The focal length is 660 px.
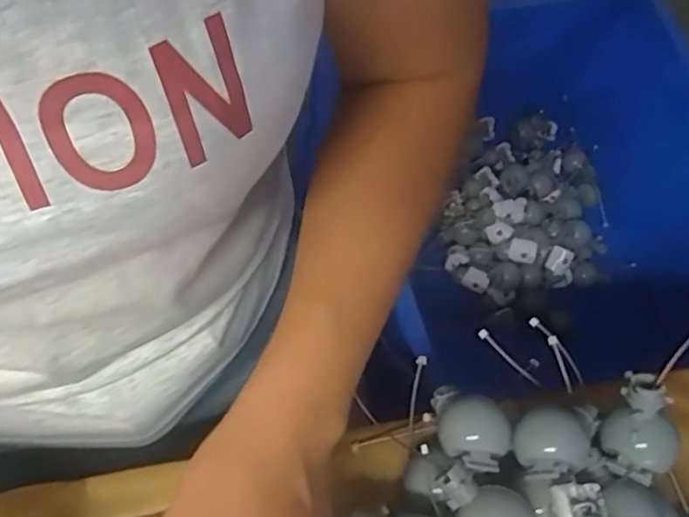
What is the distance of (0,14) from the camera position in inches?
5.63

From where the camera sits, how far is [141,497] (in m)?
0.346

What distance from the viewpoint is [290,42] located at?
20.2 centimetres

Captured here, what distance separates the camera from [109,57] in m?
0.162

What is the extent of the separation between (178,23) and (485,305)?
0.692m

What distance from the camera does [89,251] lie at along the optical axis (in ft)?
0.680

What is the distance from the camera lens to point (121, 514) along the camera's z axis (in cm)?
34.5

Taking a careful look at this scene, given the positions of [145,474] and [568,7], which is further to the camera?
[568,7]

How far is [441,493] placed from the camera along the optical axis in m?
0.336

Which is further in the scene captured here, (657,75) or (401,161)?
(657,75)

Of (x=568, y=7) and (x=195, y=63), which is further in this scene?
(x=568, y=7)

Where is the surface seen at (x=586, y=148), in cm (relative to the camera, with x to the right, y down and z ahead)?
(32.2, -14.6, 89.6)

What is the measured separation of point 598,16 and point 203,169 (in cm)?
79.7

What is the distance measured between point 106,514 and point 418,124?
25.4cm

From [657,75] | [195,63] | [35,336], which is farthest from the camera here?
[657,75]

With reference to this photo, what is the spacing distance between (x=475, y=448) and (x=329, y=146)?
0.546ft

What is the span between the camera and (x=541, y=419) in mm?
337

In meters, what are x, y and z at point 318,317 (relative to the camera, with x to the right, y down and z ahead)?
(-0.011, 0.024, 0.275)

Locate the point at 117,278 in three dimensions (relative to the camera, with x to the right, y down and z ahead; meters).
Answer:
(-0.094, 0.008, 0.271)

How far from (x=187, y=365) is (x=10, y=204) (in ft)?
0.656

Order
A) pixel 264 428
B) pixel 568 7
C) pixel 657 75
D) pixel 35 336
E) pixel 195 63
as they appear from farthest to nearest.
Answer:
pixel 568 7 > pixel 657 75 > pixel 35 336 > pixel 264 428 > pixel 195 63

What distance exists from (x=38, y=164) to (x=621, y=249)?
0.804 meters

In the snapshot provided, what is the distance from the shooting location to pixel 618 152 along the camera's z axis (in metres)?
0.852
